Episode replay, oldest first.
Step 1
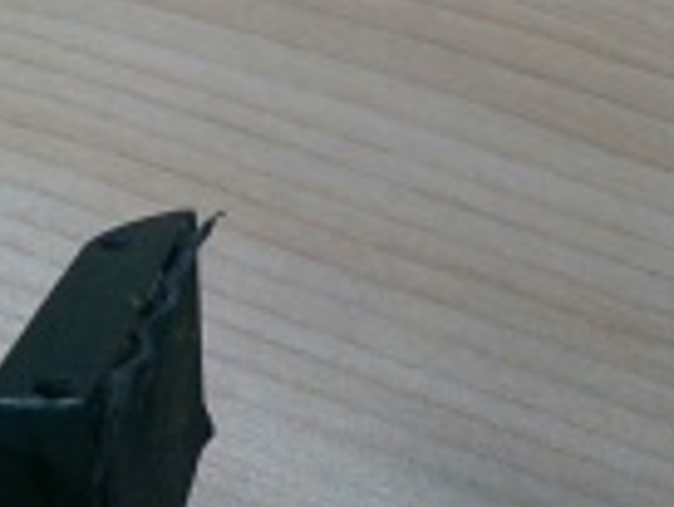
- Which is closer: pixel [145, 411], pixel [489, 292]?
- Pixel [145, 411]
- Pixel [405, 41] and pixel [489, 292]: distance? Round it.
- 5 centimeters
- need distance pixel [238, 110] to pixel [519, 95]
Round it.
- 4 centimeters
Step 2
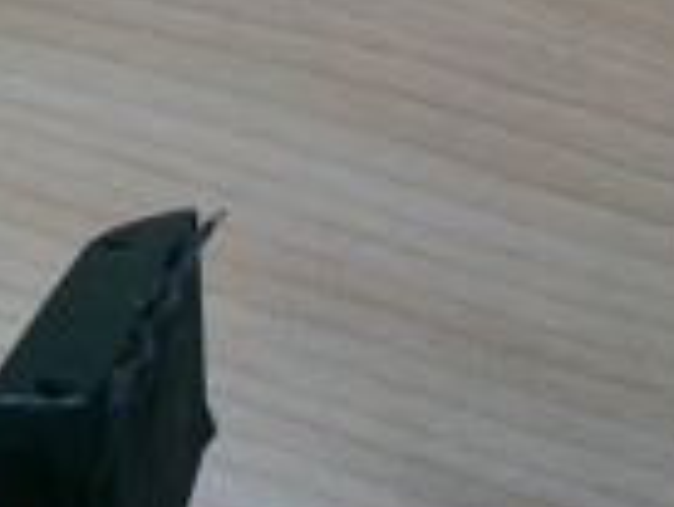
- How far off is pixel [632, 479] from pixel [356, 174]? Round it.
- 6 centimeters
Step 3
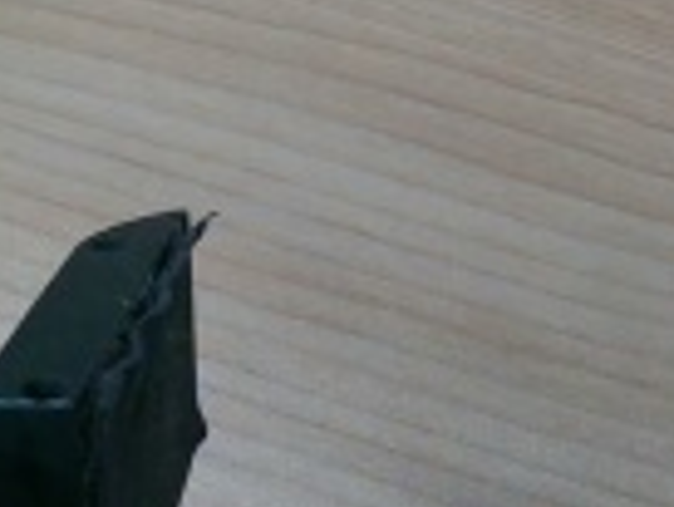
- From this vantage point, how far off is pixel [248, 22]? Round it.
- 19 centimeters
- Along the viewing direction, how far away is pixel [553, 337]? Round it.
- 15 centimeters
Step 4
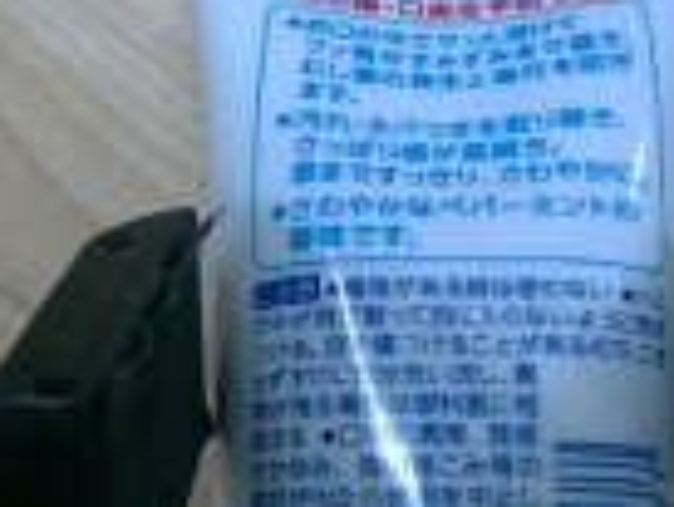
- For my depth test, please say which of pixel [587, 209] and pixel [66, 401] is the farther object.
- Pixel [587, 209]
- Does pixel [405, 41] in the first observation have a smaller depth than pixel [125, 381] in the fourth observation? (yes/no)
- No
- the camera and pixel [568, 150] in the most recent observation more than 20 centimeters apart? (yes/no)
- No
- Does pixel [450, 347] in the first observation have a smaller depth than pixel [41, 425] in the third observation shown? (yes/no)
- No
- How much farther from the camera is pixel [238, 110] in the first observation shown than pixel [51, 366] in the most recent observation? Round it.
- 10 centimeters
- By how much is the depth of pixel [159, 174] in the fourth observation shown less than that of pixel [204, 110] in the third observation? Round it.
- 5 centimeters
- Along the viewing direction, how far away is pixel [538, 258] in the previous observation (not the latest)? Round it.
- 16 centimeters
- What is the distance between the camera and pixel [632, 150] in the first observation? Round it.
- 16 centimeters
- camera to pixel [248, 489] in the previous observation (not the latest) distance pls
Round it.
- 14 centimeters
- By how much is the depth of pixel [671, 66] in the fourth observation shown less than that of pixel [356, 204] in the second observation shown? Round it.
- 6 centimeters
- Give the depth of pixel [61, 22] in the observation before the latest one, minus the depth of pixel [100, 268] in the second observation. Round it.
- 10 centimeters
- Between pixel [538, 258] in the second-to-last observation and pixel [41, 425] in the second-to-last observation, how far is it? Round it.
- 10 centimeters
